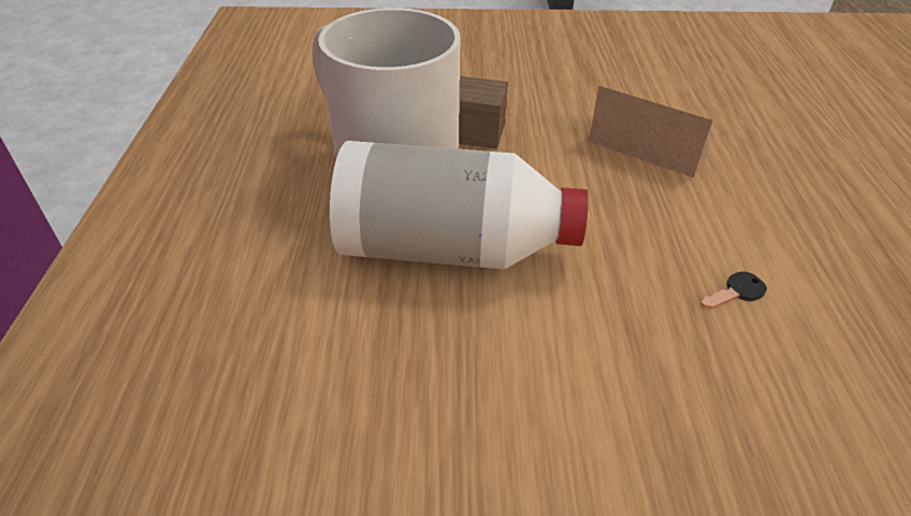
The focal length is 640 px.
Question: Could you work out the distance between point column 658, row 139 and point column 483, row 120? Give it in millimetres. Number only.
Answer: 113

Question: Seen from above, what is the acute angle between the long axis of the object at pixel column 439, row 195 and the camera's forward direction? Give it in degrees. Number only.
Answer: 84

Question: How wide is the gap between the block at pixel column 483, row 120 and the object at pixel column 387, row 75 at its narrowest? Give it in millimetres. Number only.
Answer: 4

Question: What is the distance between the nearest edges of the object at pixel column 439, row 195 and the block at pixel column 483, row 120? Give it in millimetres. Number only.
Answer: 73

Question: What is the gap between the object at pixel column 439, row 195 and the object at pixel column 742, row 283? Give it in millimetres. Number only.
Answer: 68

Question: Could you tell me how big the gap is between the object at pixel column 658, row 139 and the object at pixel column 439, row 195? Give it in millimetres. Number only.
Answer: 100

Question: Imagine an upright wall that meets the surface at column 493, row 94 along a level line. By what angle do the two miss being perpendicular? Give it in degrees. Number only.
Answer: 0

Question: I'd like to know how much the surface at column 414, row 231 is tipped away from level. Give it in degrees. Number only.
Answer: 77

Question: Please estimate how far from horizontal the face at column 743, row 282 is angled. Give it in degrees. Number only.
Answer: 0

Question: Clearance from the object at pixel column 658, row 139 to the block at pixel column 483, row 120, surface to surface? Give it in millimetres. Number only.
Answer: 60

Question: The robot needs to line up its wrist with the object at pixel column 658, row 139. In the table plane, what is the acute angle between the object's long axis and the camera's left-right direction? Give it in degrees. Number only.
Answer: 34

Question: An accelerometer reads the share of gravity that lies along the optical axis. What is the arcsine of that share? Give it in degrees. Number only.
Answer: 44

